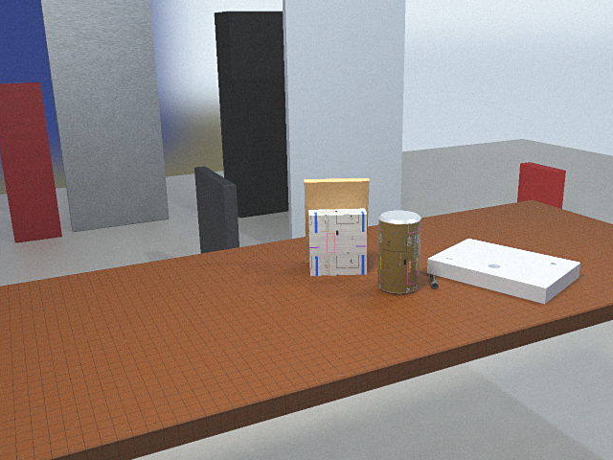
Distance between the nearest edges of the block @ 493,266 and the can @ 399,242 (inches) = 2.1 inches
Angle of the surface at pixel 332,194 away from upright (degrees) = 15°
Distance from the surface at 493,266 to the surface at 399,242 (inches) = 7.5 inches
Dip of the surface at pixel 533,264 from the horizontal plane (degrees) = 0°
